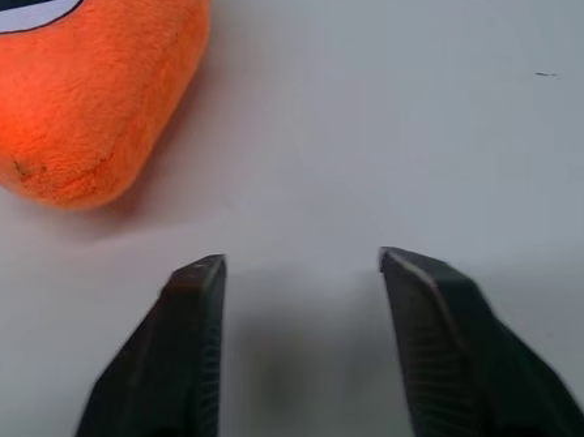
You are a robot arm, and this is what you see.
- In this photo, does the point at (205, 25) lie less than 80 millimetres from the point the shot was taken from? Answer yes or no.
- No
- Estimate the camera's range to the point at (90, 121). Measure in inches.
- 4.2 inches
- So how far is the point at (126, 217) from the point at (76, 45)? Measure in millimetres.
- 44 millimetres
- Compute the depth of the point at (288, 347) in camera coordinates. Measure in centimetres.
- 10.2 centimetres
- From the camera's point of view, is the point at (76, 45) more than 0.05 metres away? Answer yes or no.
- Yes
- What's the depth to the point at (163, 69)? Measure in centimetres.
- 12.3 centimetres
